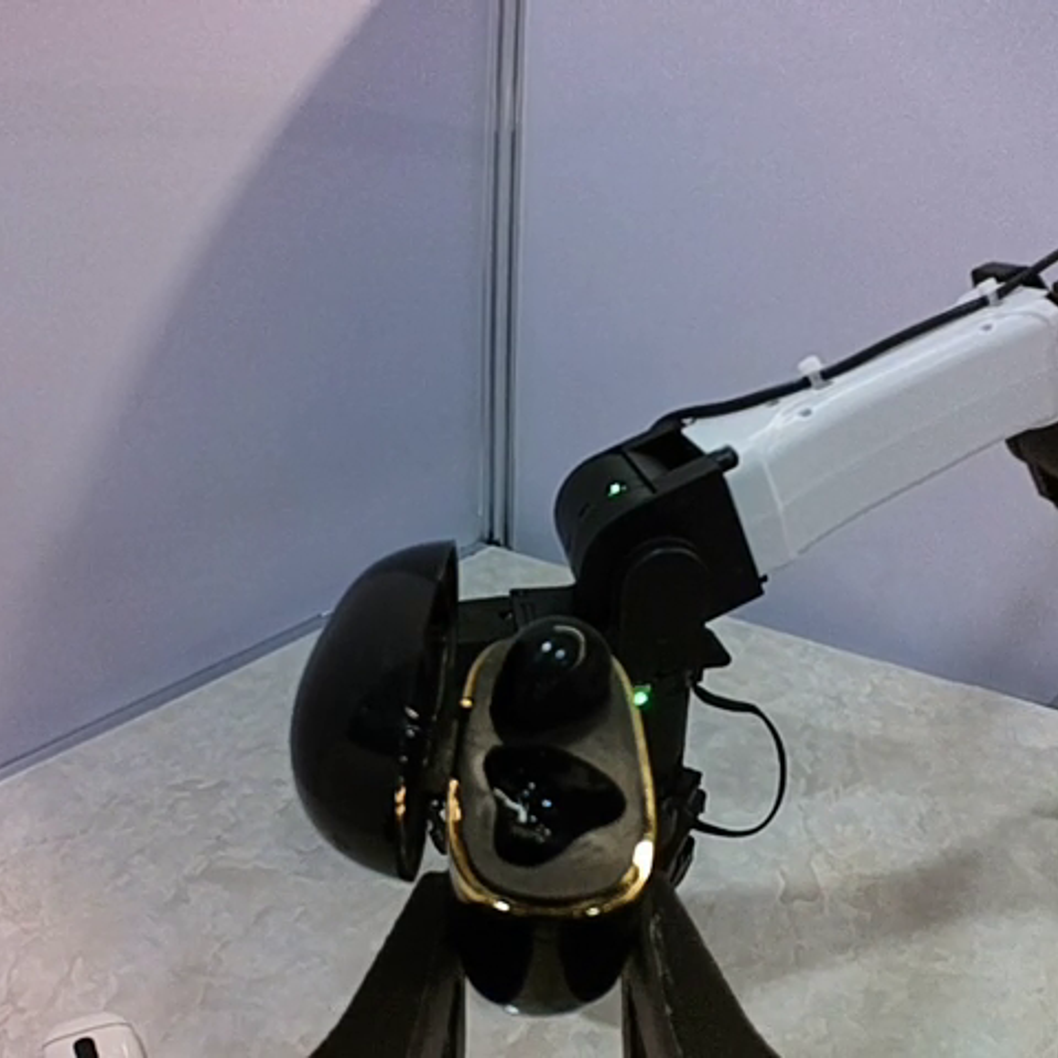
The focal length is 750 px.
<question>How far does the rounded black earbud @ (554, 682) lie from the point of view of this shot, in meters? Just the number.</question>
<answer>0.089</answer>
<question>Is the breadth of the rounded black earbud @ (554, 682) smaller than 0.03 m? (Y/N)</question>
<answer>Y</answer>
